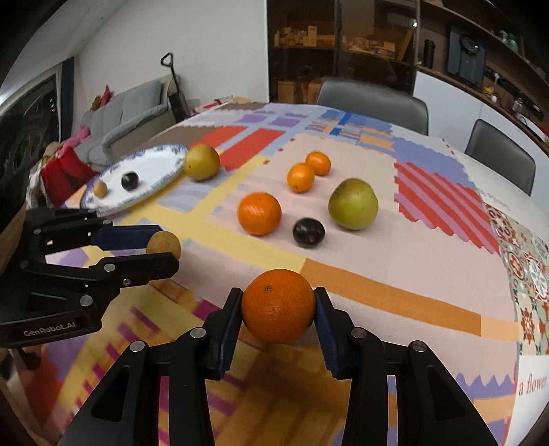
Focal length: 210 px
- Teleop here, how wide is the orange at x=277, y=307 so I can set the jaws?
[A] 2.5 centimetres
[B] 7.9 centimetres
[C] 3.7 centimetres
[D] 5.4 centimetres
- C
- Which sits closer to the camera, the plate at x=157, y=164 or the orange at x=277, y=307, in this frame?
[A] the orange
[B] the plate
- A
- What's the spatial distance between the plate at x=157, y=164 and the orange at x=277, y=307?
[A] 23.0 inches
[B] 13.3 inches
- B
